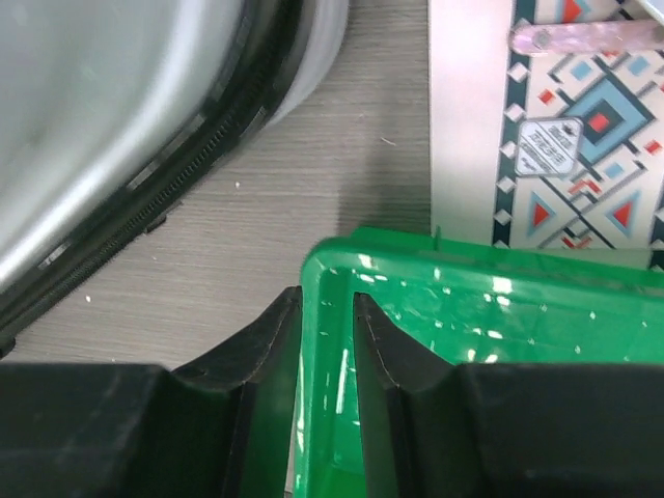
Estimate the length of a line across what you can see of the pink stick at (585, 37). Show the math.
True size: about 1.2 cm
Edges: (585, 23), (586, 53)
Size in the image = sqrt((586 - 585)^2 + (53 - 23)^2) = 30 px
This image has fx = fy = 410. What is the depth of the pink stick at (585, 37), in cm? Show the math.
Depth = focal length * true size / size in the image = 410 * 1.2 / 30 = 16.4 cm
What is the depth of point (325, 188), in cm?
24.0
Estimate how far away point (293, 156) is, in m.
0.236
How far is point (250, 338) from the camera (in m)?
0.096
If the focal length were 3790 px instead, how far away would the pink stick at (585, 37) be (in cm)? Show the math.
Depth = focal length * true size / size in the image = 3790 * 1.2 / 30 = 151.6 cm
